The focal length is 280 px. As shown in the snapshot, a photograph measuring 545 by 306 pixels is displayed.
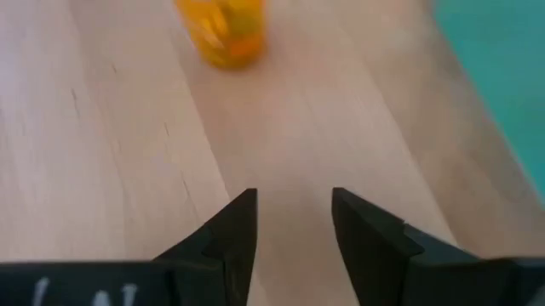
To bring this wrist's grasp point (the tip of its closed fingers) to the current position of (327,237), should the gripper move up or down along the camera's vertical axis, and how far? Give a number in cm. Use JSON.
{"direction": "down", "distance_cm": 2.2}

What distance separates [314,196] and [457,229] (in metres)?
0.072

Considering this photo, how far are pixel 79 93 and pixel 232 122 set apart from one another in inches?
3.36

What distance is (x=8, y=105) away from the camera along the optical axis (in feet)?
0.478

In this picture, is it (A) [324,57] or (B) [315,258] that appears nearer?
(B) [315,258]

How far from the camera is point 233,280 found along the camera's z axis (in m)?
0.062

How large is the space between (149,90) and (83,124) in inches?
1.52

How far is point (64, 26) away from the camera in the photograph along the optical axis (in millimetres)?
156

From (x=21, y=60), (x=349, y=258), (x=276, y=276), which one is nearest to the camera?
(x=349, y=258)

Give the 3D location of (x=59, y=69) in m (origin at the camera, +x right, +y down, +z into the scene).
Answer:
(-0.119, -0.047, 0.151)

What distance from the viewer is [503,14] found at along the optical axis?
0.416ft

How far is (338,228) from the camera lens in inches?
3.77

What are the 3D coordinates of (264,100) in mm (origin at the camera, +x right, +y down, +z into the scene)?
(-5, -28, 146)

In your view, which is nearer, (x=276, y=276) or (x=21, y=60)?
(x=276, y=276)

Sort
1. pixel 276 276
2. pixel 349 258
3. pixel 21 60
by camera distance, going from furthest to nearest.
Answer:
pixel 21 60, pixel 276 276, pixel 349 258

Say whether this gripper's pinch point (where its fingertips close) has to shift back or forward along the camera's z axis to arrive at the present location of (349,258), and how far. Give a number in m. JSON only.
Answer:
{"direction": "back", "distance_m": 0.022}

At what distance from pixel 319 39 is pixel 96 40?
0.417ft

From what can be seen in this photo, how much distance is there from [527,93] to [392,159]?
6.7 cm

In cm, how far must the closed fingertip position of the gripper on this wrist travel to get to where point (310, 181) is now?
3.0

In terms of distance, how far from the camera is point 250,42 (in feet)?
0.454

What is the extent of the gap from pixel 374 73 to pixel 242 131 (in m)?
0.079

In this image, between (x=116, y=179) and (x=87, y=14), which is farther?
(x=87, y=14)

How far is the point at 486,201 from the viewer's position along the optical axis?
13.6cm

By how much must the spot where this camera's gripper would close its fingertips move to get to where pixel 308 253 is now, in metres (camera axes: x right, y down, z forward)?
(0.007, 0.030, 0.021)

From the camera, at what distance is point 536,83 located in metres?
0.123

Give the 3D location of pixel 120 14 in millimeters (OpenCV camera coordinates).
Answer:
(-89, -81, 158)

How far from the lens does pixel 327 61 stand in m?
0.151
